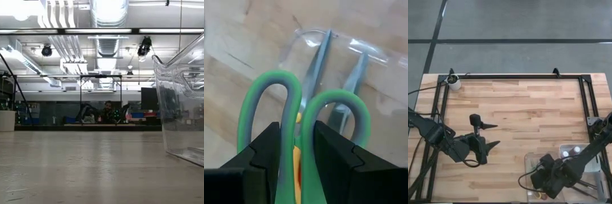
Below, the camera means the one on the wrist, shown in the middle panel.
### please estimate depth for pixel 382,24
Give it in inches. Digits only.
6.1

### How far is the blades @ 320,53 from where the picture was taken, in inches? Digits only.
6.6

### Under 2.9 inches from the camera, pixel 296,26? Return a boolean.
False

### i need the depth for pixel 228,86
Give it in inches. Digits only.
7.6

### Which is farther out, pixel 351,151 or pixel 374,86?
pixel 374,86

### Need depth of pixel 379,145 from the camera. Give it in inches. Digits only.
6.2

